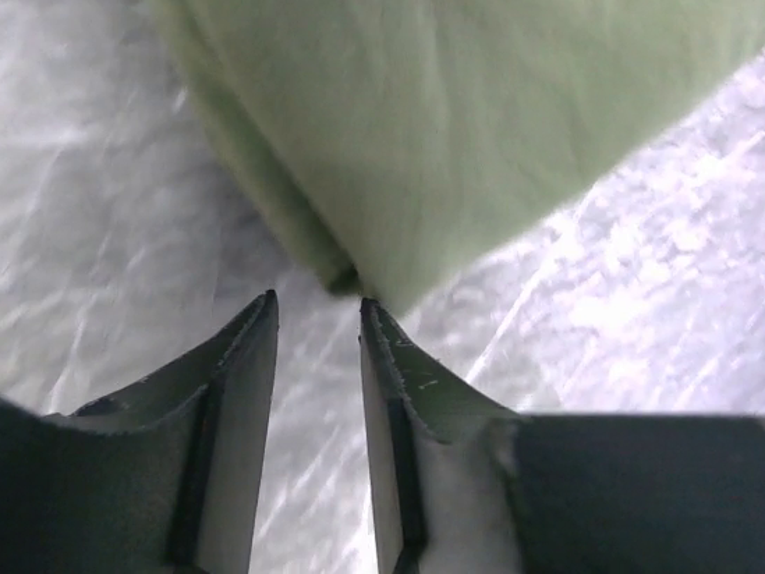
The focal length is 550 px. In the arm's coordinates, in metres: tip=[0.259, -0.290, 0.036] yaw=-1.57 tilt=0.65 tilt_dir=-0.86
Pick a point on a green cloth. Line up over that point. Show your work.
Green cloth: at (414, 75)
Spot straight below the gripper: (288, 276)
Offset right in the picture ~ 0.013 m
Offset up in the picture ~ 0.064 m
Picture right, in the arm's axes = (cos(yaw), sin(yaw)) = (cos(-1.57), sin(-1.57)) = (0.001, -1.000)
Picture up, in the arm's axes = (-sin(yaw), cos(yaw)) = (1.000, 0.001)
Move = offset right * picture right + offset up * picture up = 0.013 * (0.001, -1.000) + 0.064 * (1.000, 0.001) = (0.064, -0.013) m
Target = tip + move = (0.259, -0.290) + (0.064, -0.013) = (0.323, -0.303) m
Length of the move = sqrt(0.064**2 + (-0.013)**2) = 0.065 m
Lined up already (within 0.02 m)? 0.065 >= 0.02, so no
